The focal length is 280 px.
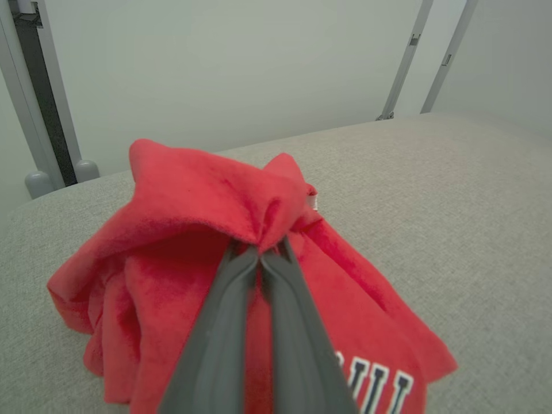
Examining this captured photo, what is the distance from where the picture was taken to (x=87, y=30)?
408 mm

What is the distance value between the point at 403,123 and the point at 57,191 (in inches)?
22.63

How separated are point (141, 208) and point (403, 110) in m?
1.137

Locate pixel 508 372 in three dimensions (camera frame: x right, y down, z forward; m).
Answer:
(0.140, 0.100, 0.169)

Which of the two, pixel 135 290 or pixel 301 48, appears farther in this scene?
pixel 301 48

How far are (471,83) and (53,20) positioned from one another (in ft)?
3.365

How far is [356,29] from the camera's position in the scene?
0.753 metres

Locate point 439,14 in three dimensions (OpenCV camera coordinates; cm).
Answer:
(49.1, -57.9, 83.7)

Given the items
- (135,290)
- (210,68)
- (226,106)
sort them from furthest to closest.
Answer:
1. (226,106)
2. (210,68)
3. (135,290)

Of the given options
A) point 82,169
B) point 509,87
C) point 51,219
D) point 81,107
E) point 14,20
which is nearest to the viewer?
point 51,219

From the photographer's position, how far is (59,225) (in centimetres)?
22.9

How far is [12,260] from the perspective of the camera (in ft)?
0.664

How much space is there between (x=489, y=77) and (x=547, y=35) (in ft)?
0.494

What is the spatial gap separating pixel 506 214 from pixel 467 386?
222mm

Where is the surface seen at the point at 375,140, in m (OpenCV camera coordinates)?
(0.154, -0.104, 0.446)

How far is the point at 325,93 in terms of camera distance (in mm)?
826

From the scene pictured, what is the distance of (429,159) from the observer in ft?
1.309

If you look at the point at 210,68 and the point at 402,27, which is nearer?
the point at 210,68

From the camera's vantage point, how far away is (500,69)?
2.539ft

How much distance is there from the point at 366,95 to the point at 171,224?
1.012m

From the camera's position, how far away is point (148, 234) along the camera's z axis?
0.089 m

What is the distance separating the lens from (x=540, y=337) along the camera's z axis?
0.191 meters
